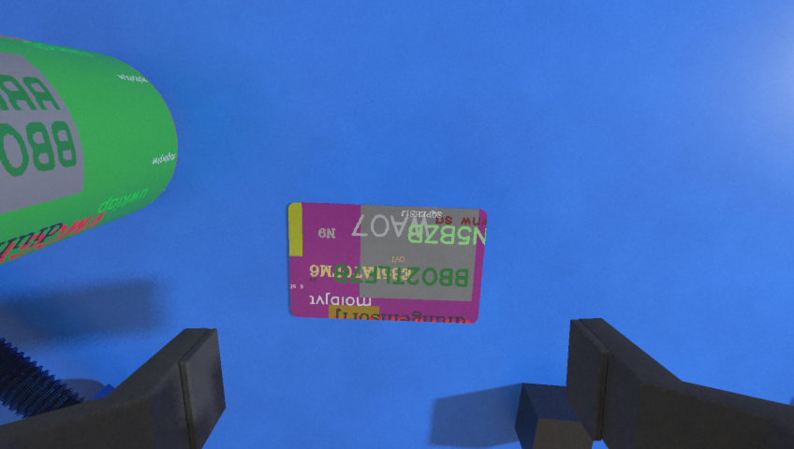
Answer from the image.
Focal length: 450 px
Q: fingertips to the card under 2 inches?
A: No.
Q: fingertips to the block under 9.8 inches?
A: Yes.
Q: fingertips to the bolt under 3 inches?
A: No.
